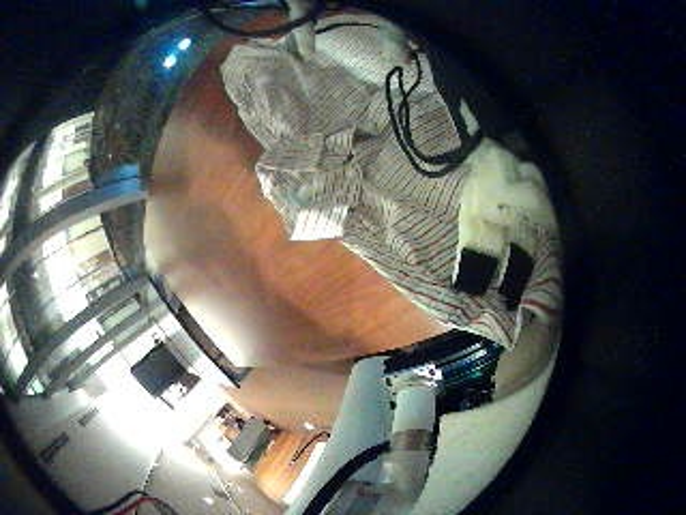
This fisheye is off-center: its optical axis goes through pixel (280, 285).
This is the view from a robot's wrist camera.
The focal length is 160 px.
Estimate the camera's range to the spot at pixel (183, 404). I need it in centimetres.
459.0 cm

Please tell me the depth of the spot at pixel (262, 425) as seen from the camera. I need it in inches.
171.5 in

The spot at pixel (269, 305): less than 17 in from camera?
yes

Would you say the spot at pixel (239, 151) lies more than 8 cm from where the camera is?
yes

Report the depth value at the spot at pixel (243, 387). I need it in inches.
136.8 in

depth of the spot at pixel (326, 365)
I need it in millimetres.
1513 mm

